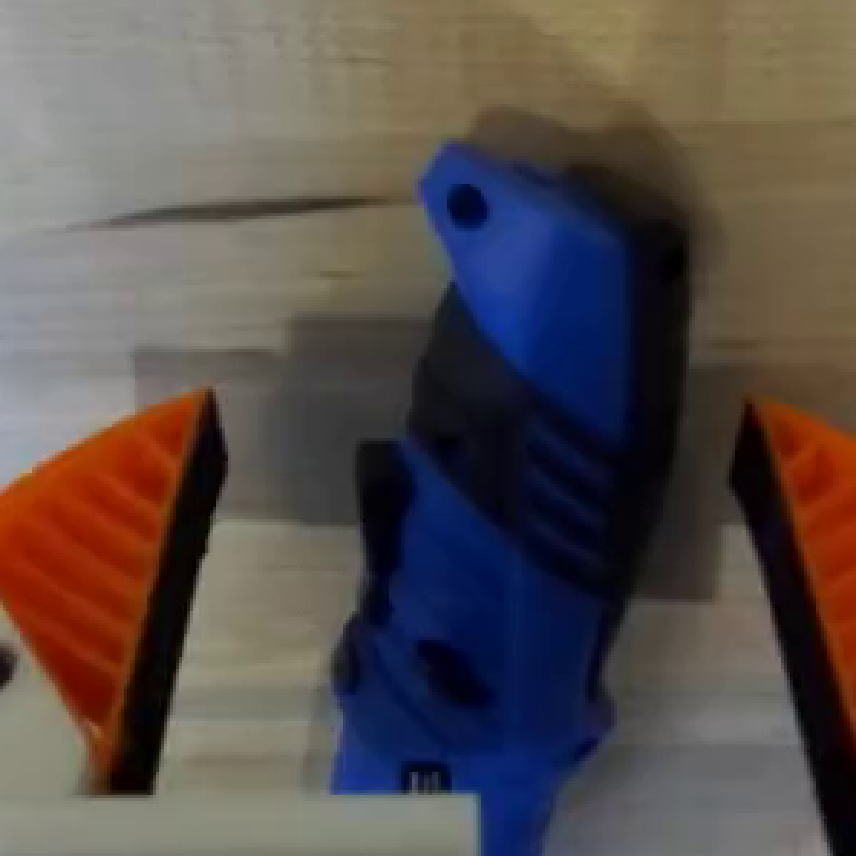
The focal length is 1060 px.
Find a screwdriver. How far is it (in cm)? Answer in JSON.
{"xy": [517, 474], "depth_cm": 17.6}
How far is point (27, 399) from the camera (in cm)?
21.9
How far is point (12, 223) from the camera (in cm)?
20.3
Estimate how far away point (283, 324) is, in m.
0.21
